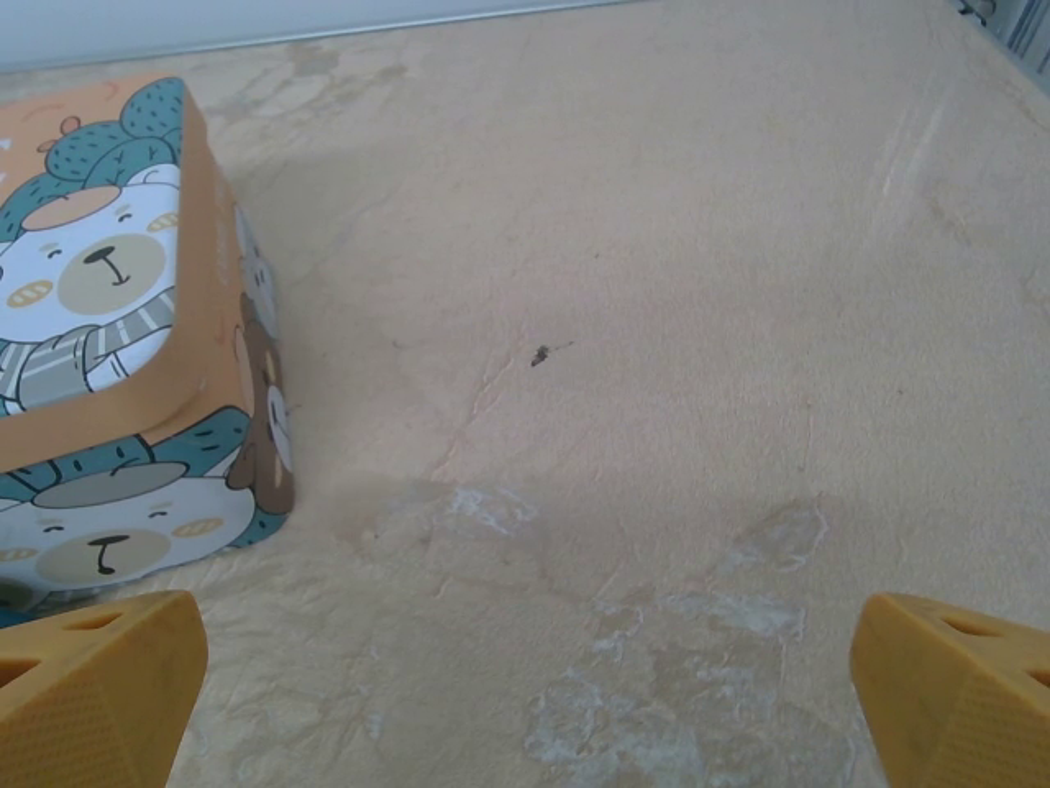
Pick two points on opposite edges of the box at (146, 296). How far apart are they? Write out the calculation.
Physical span ≈ 14.1 cm
Edges: (146, 77), (146, 573)
Span in pixels = 573 − 77 = 496 px
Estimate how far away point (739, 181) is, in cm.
25.0
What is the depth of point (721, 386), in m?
0.19
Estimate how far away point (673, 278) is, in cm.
22.1
